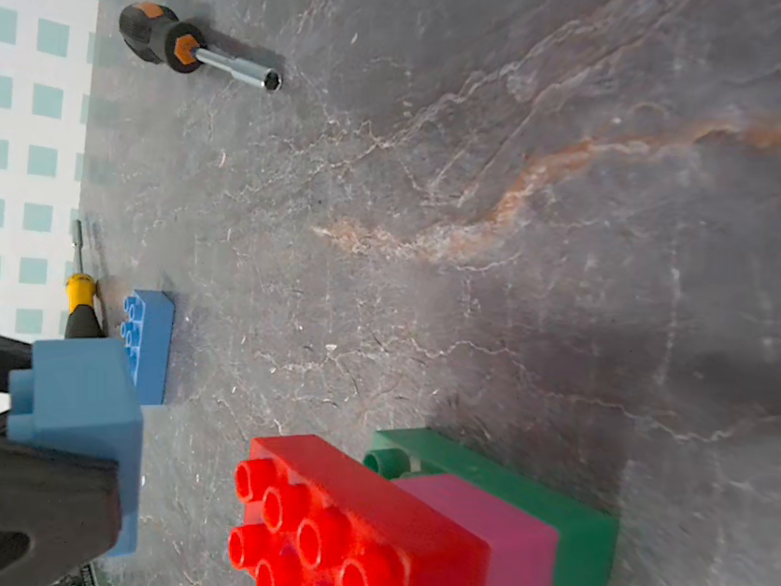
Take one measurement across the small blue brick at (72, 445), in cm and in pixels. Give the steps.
Actual span ≈ 2.1 cm
Opposite edges: (24, 444), (141, 448)
Span in the image = √((141 - 24)² + (448 - 444)²) = 117 px
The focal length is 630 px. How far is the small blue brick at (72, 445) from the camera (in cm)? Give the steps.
Depth = focal length × actual span / span in the image = 630 × 2.1 / 117 = 11.3 cm
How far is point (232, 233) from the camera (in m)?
0.323
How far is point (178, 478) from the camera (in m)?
0.386
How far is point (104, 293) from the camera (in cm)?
58.3
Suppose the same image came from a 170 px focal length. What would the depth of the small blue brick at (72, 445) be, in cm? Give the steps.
Depth = focal length × actual span / span in the image = 170 × 2.1 / 117 = 3.1 cm
